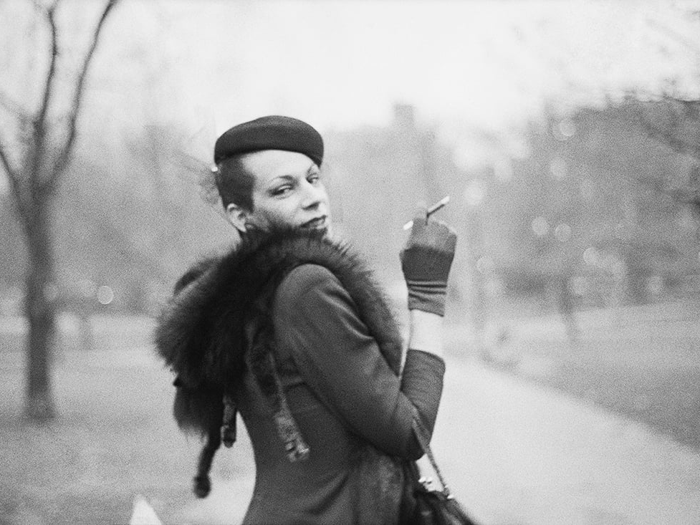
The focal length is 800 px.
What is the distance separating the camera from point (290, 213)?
1.81m

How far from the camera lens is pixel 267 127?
1.82 metres

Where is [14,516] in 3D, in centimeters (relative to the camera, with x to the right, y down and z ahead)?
(-271, 205, 642)

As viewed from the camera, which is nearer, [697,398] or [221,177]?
[221,177]

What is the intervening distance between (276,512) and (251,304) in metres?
0.42

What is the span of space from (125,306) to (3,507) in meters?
23.9

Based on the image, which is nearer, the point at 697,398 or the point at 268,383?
the point at 268,383

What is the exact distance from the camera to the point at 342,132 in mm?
9125

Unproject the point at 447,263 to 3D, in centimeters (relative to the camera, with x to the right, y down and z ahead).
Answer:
(21, 0, 170)

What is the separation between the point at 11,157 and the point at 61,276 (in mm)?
13486

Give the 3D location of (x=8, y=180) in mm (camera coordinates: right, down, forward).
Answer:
(-4301, -1028, 10009)

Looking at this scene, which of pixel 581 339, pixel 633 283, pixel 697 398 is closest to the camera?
pixel 697 398

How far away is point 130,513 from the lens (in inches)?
260

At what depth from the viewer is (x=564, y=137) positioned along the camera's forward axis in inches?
630

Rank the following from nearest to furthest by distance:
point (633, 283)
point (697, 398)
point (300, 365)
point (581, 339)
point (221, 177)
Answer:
point (300, 365)
point (221, 177)
point (697, 398)
point (581, 339)
point (633, 283)

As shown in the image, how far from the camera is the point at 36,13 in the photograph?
30.6 feet

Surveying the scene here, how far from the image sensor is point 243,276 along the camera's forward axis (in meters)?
1.69

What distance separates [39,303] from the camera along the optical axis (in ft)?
35.6

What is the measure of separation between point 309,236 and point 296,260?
99 mm

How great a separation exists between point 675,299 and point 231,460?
18.5m

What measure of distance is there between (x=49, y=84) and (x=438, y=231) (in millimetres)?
9113

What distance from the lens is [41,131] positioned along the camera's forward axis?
9970 millimetres

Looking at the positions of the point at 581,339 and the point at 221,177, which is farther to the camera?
the point at 581,339
